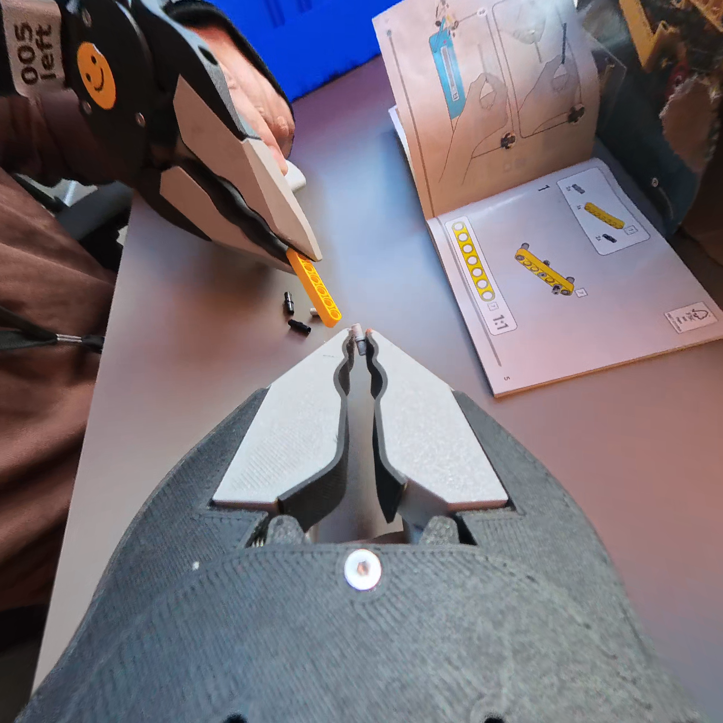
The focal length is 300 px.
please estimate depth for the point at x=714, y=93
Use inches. ~4.5 in.
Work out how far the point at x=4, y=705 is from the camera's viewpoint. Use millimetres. ~204 mm.
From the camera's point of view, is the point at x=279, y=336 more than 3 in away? Yep.
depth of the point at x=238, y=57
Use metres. ~0.185 m.
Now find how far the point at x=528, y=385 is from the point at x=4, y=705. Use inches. ~15.4 in.
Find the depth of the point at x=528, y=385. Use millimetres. ~145 mm.
